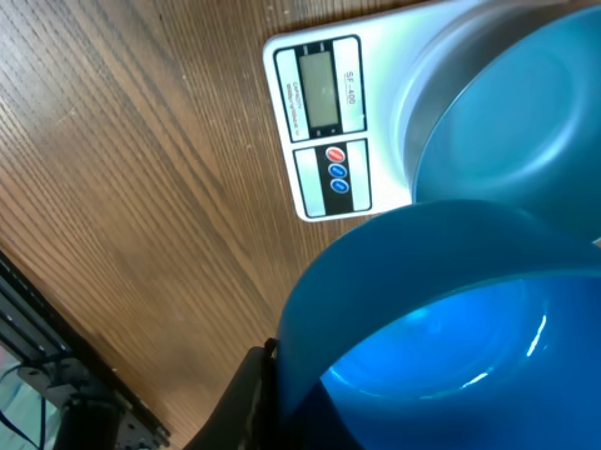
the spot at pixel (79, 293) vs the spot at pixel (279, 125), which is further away spot at pixel (79, 293)
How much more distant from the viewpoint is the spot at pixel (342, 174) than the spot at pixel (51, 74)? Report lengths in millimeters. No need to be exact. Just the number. 61
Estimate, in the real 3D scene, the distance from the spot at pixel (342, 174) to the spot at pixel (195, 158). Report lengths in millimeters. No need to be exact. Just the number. 114
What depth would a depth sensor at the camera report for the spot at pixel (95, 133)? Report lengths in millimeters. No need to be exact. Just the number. 288
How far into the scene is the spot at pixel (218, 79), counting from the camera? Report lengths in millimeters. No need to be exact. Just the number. 278
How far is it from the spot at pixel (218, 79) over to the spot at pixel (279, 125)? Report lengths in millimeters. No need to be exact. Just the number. 53
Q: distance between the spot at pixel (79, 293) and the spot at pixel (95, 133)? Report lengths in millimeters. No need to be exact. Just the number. 175
